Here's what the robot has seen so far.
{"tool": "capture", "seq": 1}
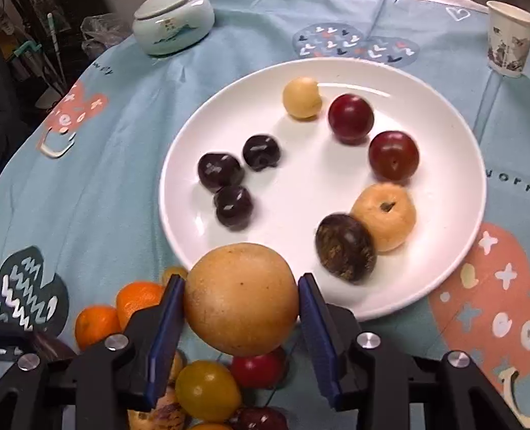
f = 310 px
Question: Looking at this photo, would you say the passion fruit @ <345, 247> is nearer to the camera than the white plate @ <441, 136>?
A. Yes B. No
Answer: A. Yes

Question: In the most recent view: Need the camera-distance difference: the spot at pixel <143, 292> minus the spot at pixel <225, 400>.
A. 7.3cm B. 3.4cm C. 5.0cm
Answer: B. 3.4cm

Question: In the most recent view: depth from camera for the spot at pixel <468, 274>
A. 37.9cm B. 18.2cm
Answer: B. 18.2cm

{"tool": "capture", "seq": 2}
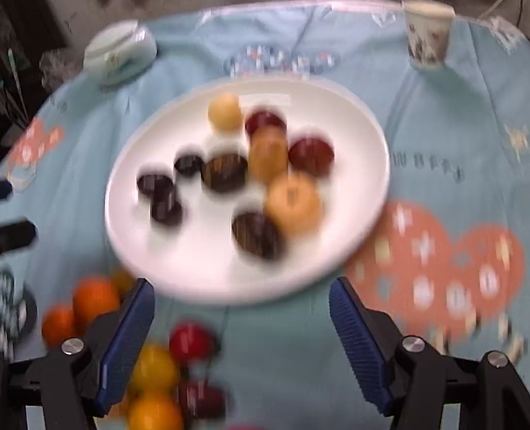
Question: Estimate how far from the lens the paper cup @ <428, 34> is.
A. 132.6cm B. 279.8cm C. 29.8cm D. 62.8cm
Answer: C. 29.8cm

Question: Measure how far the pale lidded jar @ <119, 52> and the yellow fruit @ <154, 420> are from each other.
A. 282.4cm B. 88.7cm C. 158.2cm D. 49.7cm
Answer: D. 49.7cm

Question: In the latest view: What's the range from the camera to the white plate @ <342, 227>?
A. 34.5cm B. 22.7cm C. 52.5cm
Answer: B. 22.7cm

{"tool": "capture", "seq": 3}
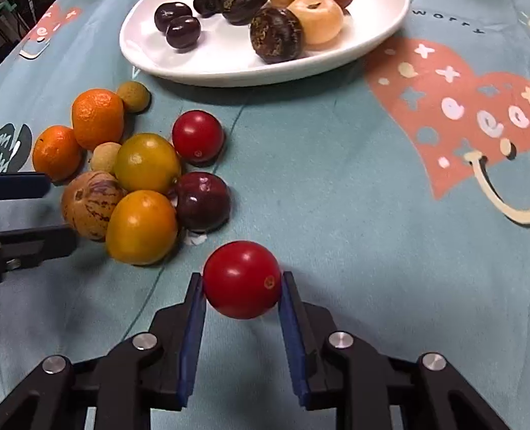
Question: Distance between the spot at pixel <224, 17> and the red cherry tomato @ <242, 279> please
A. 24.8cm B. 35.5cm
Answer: A. 24.8cm

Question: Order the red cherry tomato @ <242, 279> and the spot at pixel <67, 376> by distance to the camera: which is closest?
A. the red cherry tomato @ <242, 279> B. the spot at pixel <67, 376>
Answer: B. the spot at pixel <67, 376>

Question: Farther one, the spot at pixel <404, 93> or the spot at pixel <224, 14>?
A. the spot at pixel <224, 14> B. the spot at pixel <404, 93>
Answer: A. the spot at pixel <224, 14>

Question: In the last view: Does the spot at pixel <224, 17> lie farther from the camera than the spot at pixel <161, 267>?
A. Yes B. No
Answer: A. Yes

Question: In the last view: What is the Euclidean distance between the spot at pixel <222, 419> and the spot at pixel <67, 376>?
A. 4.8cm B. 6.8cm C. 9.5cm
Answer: C. 9.5cm

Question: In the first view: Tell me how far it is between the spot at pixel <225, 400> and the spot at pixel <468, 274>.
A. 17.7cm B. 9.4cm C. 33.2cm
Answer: A. 17.7cm

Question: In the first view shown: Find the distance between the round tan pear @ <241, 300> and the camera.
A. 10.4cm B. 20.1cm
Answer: A. 10.4cm

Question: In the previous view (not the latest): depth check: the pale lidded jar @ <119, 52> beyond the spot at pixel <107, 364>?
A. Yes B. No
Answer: A. Yes

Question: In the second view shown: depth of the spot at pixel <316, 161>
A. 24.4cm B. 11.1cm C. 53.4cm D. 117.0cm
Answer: A. 24.4cm

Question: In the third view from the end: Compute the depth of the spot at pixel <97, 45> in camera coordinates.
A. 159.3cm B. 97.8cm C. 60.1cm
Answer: B. 97.8cm

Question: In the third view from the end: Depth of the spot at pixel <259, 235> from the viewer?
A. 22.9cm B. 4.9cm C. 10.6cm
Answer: A. 22.9cm

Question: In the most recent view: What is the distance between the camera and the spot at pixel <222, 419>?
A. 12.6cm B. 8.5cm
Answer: A. 12.6cm

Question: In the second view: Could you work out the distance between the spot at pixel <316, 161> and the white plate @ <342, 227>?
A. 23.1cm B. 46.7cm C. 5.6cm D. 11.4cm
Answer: C. 5.6cm

